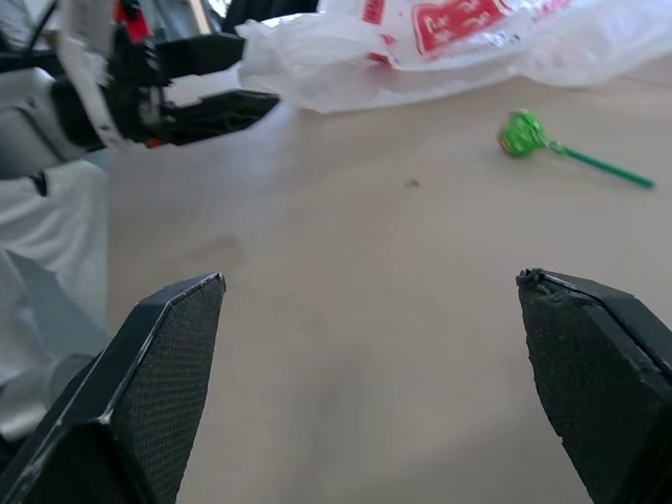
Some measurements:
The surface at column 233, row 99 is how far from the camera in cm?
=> approximately 26.6 centimetres
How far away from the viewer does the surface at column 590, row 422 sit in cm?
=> approximately 7.0 centimetres
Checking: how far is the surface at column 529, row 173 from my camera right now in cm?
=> approximately 22.9 centimetres
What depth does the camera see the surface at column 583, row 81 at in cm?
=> approximately 30.7 centimetres
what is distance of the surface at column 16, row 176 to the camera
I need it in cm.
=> approximately 26.3 centimetres
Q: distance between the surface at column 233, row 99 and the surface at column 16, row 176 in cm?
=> approximately 14.9 centimetres
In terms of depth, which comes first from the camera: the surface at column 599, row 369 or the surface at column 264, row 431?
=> the surface at column 599, row 369
